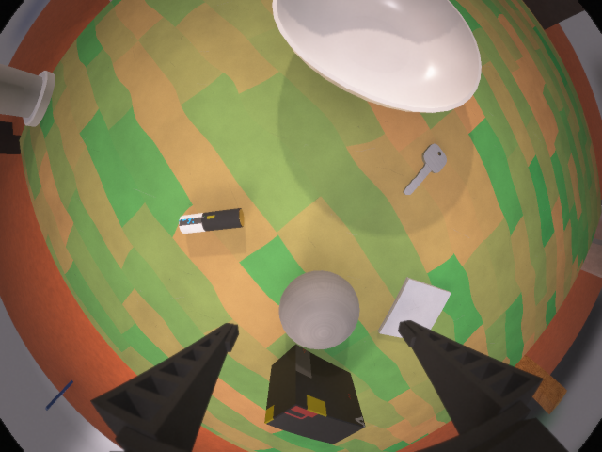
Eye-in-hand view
Prompt: Quick one: is the tile at pixel (415, 306) leftward of the tool tip?
A. No
B. Yes
Response: A.

Prompt: How far from the tips of my gripper is the battery?
A. 0.7 inches
B. 2.3 inches
C. 4.2 inches
D. 1.3 inches
Response: C.

Prompt: How far is the box at pixel (312, 397) from the tool's pointing line, up or down, in the wrist camera image?
A. up by 3.2 inches
B. down by 3.2 inches
Response: B.

Prompt: I need to know which of the bowl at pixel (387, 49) and the key is closer to the gripper fingertips.
A. the key
B. the bowl
Response: A.

Prompt: How big a vertical shift, in the gripper frame, aims the gripper at the spot at (434, 30)?
A. down by 9.0 inches
B. up by 9.0 inches
Response: B.

